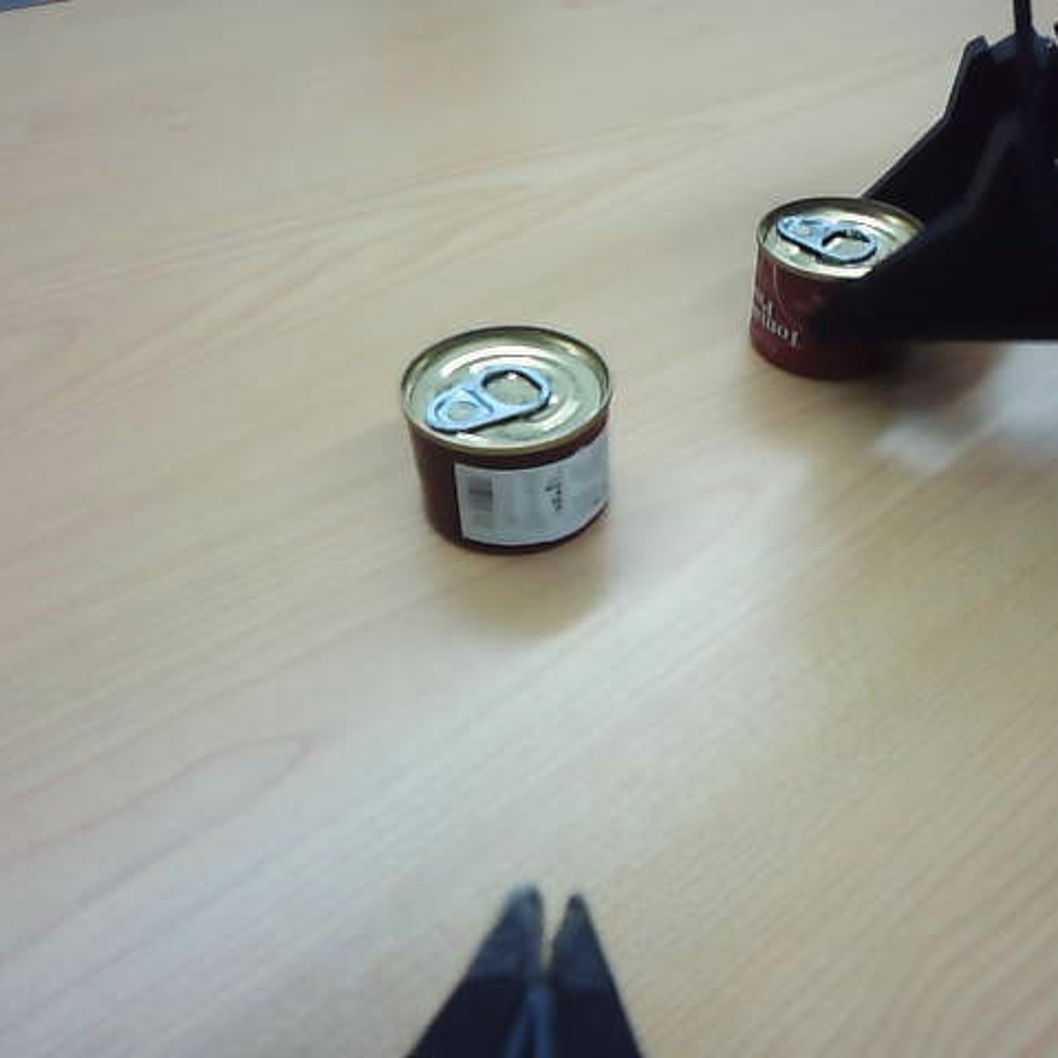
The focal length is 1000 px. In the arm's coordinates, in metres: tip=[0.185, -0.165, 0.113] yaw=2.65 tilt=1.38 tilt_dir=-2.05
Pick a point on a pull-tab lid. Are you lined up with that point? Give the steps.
Pull-tab lid: pixel (508, 437)
Going straight down, the gripper lands: below the picture
Offset right in the picture: about -0.029 m
Offset up in the picture: about 0.156 m
Picture right, in the arm's axes = (cos(yaw), sin(yaw)) = (cos(2.65), sin(2.65)) = (-0.882, 0.472)
Picture up, in the arm's axes = (-sin(yaw), cos(yaw)) = (-0.472, -0.882)
Move = offset right * picture right + offset up * picture up = -0.029 * (-0.882, 0.472) + 0.156 * (-0.472, -0.882) = (-0.048, -0.151) m
New position = tip + move = (0.185, -0.165) + (-0.048, -0.151) = (0.137, -0.316) m
Distance to move = sqrt((-0.048)^2 + (-0.151)^2) = 0.158 m
Lined up (within 0.02 m)? 0.158 >= 0.02, so no
